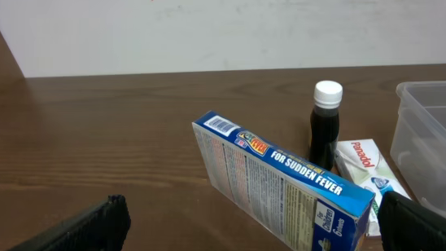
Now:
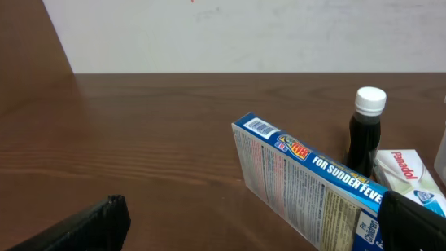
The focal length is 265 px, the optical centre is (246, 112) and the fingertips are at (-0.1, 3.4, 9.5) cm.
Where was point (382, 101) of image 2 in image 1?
[338, 94]
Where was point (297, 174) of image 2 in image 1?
[258, 169]
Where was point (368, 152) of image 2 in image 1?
[328, 144]
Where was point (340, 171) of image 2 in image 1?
[297, 164]
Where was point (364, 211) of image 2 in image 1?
[320, 201]
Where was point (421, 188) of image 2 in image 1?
[378, 175]
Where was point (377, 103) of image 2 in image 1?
[334, 96]
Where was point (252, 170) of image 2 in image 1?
[216, 169]
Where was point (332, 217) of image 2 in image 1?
[293, 209]
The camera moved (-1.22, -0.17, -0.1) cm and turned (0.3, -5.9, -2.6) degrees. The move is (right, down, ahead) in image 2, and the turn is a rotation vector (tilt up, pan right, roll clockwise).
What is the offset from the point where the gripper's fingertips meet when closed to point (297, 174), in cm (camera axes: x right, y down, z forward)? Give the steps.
In image 1: (258, 169)
Lens distortion: small
Without the rotation = (258, 169) rotated by (-0.3, 5.9, 2.6) degrees = (283, 172)
Disparity in x = 283 − 297 = -14 px
Pixels from centre = 283 − 246 = 37 px
Depth = (focal length × move right − pixels from centre × move ahead) / disparity = (265 × (-1.22) − 37 × (-0.1)) / (-14) = (-323.3 − (-3.7)) / (-14) = -319.6 / (-14) = 22.8 cm
Right of the camera = (x − centre x) × depth / focal length = (297 − 246) × 22.8 / 265 = 4.4 cm
Down from the camera = (y − centre y) × depth / focal length = (174 − 112) × 22.8 / 265 = 5.3 cm
Offset = (right, down, depth) − fingertips = (4.4, 5.3, 22.8) − (-0.1, 3.4, 9.5) = (4.5, 1.9, 13.3) cm
Would the fingertips close on that exact spot? no
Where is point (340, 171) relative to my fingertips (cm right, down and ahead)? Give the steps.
In image 1: (297, 164)
Lens distortion: small
Without the rotation = (297, 164) rotated by (-0.3, 5.9, 2.6) degrees = (323, 170)
Disparity in x = 323 − 340 = -17 px
Pixels from centre = 323 − 246 = 77 px
Depth = (focal length × move right − pixels from centre × move ahead) / disparity = (265 × (-1.22) − 77 × (-0.1)) / (-17) = (-323.3 − (-7.7)) / (-17) = -315.6 / (-17) = 18.6 cm
Right of the camera = (x − centre x) × depth / focal length = (340 − 246) × 18.6 / 265 = 6.6 cm
Down from the camera = (y − centre y) × depth / focal length = (171 − 112) × 18.6 / 265 = 4.1 cm
Offset = (right, down, depth) − fingertips = (6.6, 4.1, 18.6) − (-0.1, 3.4, 9.5) = (6.7, 0.7, 9.1) cm
Would the fingertips close on that exact spot? no
